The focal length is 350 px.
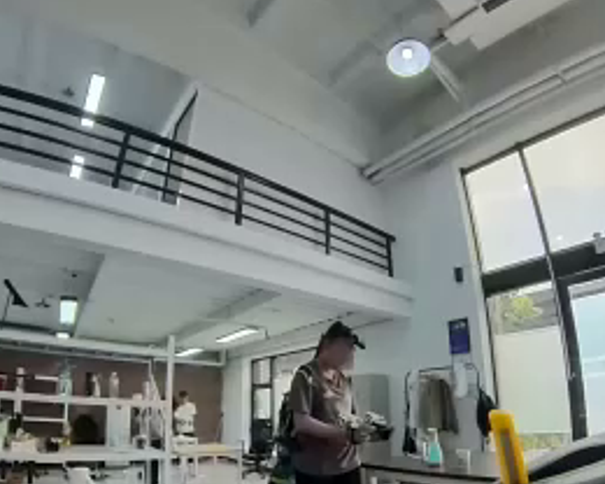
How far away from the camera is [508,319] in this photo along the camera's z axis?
393.3 centimetres

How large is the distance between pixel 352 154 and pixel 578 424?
15.487 ft

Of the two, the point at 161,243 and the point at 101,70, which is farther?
the point at 101,70

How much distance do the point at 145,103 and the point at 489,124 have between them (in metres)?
4.943

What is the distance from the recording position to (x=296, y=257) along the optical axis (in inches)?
146.52

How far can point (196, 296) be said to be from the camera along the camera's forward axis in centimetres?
431.5

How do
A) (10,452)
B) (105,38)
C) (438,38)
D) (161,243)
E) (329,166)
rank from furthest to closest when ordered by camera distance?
1. (329,166)
2. (438,38)
3. (105,38)
4. (161,243)
5. (10,452)

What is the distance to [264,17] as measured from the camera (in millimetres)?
4517

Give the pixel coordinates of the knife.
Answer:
(506,445)

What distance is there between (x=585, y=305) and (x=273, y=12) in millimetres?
5234

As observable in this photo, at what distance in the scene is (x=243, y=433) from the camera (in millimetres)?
5815

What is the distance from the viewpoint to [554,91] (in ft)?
12.849

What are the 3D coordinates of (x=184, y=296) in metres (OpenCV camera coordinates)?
(-1.484, 0.650, 4.295)

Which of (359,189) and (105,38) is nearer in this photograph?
(105,38)

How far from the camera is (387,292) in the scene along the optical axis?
15.000ft

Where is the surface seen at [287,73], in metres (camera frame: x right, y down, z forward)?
(-0.224, -2.440, 5.063)

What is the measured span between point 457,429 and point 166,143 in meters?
4.578

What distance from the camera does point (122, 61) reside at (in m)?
4.614
